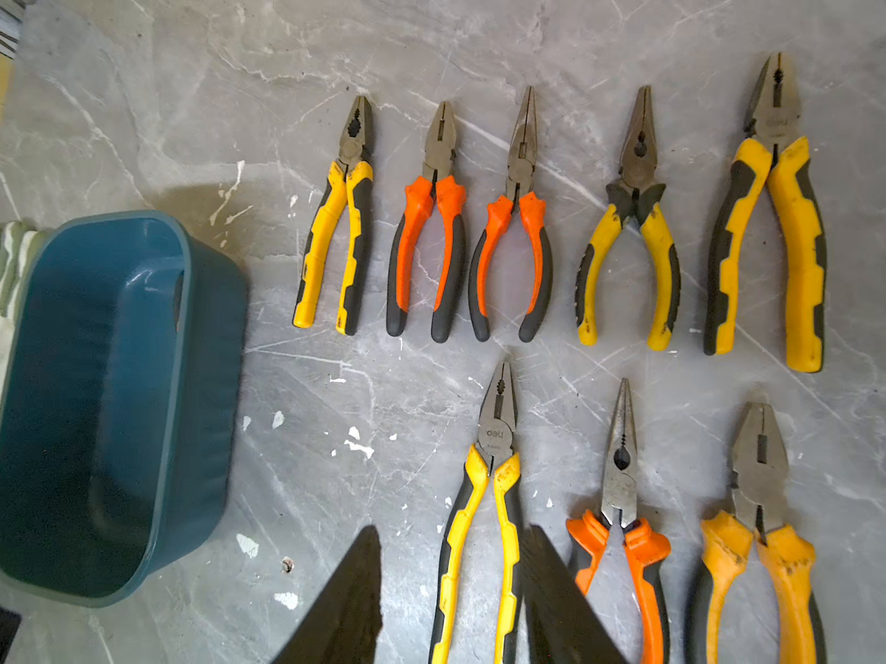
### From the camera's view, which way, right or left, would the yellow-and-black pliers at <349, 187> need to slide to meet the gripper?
right

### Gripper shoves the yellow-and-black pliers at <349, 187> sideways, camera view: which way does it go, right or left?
left

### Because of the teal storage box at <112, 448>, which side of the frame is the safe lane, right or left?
right

